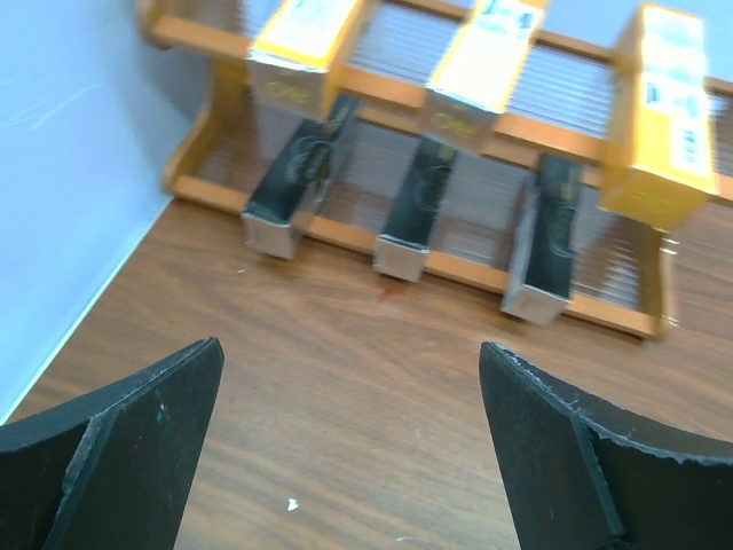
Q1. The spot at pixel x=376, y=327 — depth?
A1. about 402 mm

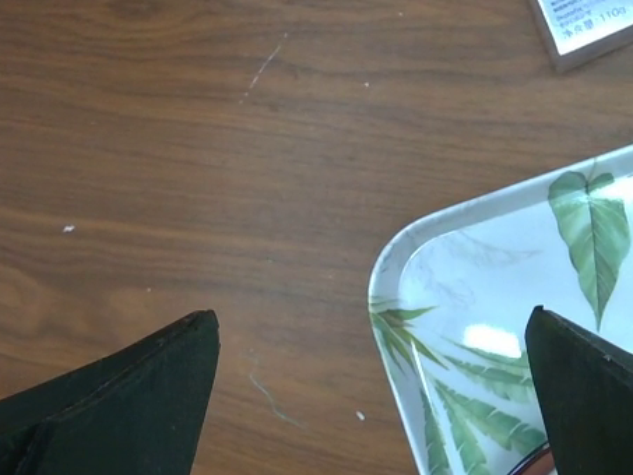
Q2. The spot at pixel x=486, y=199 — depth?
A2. about 242 mm

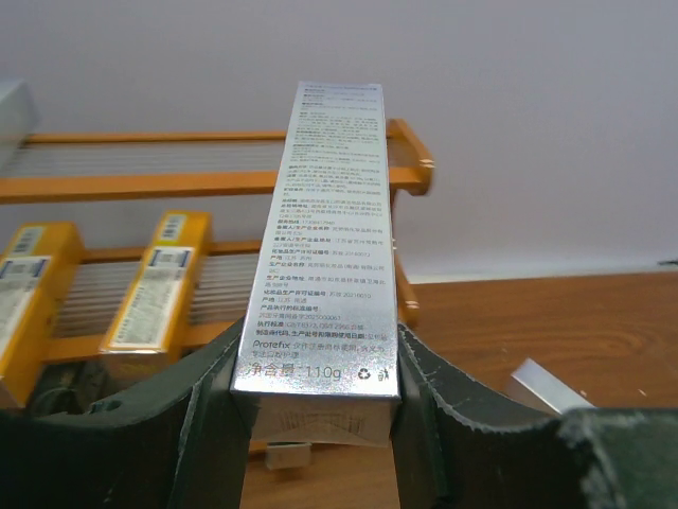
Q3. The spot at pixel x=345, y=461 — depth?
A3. about 452 mm

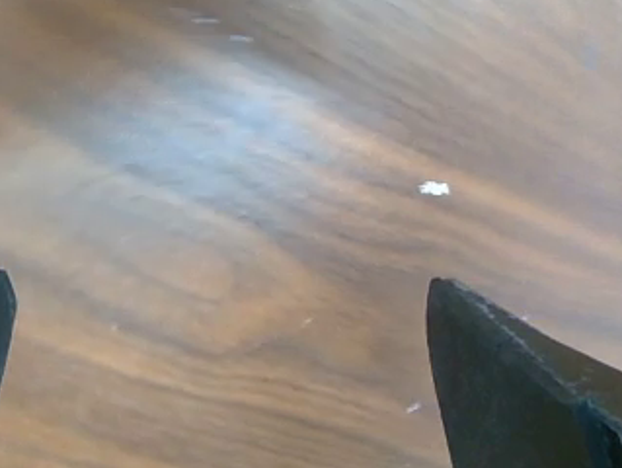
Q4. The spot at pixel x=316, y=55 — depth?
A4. about 184 mm

